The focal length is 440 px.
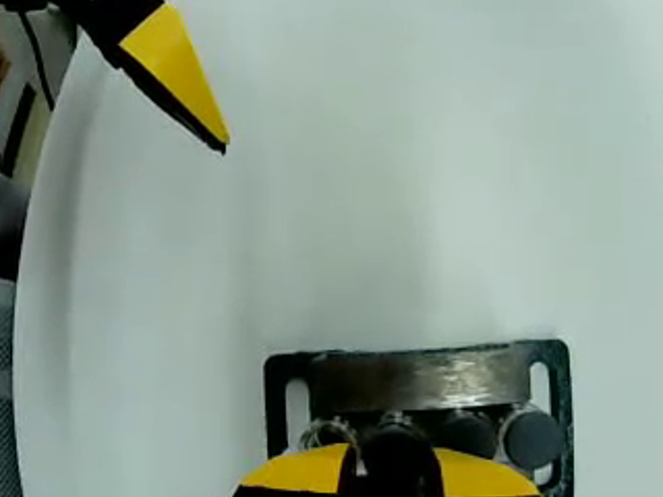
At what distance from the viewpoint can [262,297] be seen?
8.32 inches

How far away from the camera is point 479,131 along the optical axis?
21.5 cm

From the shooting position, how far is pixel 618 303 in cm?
18.1

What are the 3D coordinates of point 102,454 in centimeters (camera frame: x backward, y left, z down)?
(-20.4, 13.1, 11.4)

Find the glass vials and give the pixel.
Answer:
(469, 433)

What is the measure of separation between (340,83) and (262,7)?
92mm

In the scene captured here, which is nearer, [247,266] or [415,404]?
[415,404]

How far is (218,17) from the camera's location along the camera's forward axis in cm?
26.7

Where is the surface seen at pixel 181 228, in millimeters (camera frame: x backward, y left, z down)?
(-228, 81, -10)

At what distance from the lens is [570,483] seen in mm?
159

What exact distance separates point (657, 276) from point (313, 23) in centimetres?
24.9

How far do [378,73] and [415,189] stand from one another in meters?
0.07

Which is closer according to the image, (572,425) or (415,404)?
(415,404)

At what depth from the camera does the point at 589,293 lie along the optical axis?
0.18 metres

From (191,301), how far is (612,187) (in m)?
0.23

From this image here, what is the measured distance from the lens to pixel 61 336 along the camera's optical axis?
22.5 centimetres

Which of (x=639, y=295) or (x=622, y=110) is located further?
(x=622, y=110)

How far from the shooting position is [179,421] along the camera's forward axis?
0.663ft
